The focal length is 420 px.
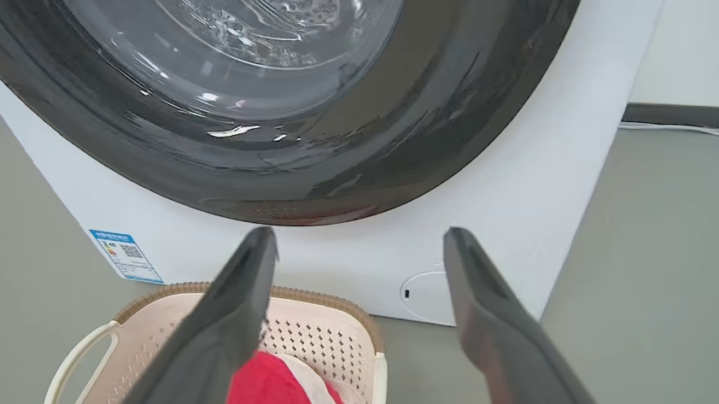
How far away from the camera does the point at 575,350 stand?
22.25 inches

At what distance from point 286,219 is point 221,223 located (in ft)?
0.400

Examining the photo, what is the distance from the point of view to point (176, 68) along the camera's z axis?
1.302ft

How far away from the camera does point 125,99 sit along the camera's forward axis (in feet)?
1.313

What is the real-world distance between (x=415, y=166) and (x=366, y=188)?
0.053 m

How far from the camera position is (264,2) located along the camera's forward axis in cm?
36.2

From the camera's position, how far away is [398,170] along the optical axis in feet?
1.232

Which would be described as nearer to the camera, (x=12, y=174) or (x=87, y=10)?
(x=87, y=10)

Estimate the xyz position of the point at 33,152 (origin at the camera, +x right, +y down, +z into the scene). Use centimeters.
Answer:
(-39.7, -6.0, 50.1)

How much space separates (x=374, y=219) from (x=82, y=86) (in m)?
0.319

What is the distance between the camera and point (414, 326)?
60.4 cm

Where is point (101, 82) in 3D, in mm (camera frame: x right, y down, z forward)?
(-246, -114, 393)

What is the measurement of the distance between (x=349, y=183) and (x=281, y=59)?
130 millimetres

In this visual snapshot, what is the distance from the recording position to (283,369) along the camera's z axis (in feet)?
1.628

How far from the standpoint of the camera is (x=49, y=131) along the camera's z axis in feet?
1.536

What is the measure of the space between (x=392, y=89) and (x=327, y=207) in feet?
0.462

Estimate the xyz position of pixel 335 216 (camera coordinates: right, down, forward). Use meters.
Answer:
(-0.025, 0.015, 0.431)

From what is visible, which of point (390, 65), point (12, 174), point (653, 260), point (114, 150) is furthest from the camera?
point (12, 174)

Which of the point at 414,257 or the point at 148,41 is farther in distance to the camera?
the point at 414,257

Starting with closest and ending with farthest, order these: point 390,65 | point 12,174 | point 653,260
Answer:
point 390,65 → point 653,260 → point 12,174

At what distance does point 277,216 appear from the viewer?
44.0 centimetres

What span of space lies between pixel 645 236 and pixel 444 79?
59.5 cm

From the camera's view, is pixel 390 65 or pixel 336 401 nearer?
pixel 390 65
